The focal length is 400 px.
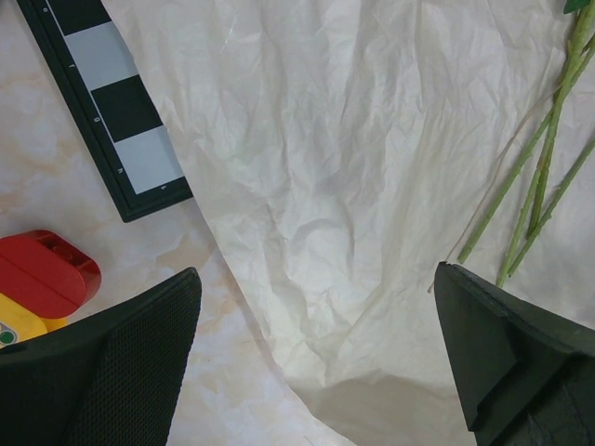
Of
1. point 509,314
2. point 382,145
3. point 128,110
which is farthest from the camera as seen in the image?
point 382,145

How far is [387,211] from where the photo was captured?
0.325 meters

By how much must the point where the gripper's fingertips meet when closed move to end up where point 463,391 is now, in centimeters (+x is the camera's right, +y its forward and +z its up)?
(4.1, -2.9, -3.3)

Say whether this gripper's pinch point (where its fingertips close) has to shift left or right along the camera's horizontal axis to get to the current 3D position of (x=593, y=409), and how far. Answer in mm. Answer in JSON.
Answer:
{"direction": "right", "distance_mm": 38}

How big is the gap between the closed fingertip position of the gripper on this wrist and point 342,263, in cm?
17.7

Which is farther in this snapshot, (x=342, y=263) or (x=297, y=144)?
(x=342, y=263)

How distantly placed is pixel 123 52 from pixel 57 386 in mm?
250

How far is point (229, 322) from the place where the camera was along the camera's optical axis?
0.315 meters

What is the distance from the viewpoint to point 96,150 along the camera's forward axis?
10.58 inches

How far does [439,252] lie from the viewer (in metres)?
0.335

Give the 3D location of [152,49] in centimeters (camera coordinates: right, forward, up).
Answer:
(-9.3, 26.2, 11.1)

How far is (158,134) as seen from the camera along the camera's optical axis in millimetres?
274

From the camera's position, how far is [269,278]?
30.4cm

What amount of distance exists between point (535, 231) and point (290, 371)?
0.242 m

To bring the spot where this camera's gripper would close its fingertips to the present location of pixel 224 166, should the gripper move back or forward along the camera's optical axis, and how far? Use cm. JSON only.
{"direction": "forward", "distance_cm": 13.2}

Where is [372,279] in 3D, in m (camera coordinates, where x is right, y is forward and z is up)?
(0.062, 0.328, -0.046)

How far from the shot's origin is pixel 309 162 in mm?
298

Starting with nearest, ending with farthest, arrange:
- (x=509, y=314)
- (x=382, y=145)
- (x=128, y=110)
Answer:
(x=509, y=314)
(x=128, y=110)
(x=382, y=145)

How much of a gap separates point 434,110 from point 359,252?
0.127 meters

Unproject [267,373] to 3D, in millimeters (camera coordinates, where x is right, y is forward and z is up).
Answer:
(-24, 324, -120)

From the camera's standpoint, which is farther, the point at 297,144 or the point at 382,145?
the point at 382,145

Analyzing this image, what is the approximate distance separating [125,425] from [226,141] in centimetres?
21.3

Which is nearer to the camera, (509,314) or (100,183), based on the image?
(509,314)

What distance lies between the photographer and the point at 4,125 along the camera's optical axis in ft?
0.914

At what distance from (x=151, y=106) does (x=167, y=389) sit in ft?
0.679

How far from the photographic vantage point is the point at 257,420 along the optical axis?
12.86 inches

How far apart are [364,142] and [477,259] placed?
5.70 inches
